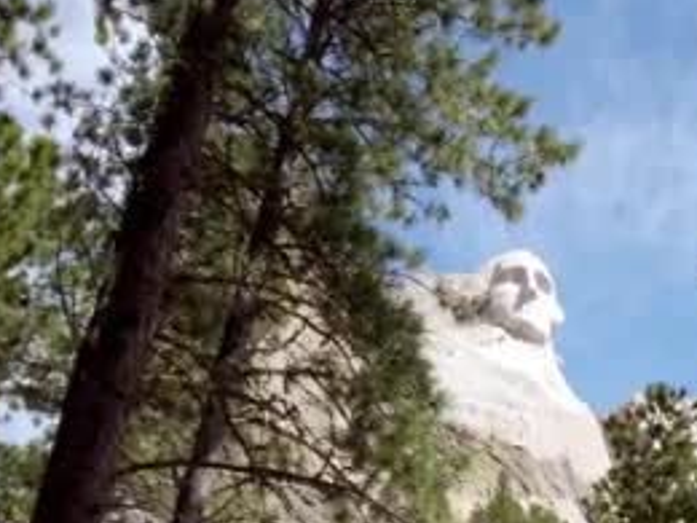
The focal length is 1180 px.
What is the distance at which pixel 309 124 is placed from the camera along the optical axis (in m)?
7.33

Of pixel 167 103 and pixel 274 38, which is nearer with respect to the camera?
pixel 167 103

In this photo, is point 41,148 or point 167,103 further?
point 41,148

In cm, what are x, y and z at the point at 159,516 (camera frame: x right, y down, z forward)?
(-125, 171, 816)

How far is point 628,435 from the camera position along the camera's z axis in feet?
55.5

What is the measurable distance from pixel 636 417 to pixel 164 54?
1243cm

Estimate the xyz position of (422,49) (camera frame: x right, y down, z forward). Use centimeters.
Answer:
(44, -125, 704)

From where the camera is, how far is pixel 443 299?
7.61 meters

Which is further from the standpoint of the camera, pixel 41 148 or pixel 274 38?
pixel 41 148

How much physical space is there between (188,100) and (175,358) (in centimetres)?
216

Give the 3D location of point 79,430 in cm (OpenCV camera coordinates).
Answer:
(-113, 72, 521)

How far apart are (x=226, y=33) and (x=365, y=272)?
153cm

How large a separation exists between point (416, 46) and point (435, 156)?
66cm

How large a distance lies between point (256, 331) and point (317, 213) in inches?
87.0

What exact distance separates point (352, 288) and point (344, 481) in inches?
44.0

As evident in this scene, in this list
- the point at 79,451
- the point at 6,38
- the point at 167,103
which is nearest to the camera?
the point at 79,451

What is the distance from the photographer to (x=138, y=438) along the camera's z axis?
8846 mm

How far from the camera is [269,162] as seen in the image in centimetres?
765

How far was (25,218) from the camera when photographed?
13.2 meters

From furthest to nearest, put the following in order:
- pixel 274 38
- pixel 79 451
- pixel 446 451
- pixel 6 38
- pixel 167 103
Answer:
1. pixel 6 38
2. pixel 274 38
3. pixel 446 451
4. pixel 167 103
5. pixel 79 451

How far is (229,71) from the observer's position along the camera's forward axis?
24.6 ft

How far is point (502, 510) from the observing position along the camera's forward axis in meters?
59.6

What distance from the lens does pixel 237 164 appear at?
8.33m
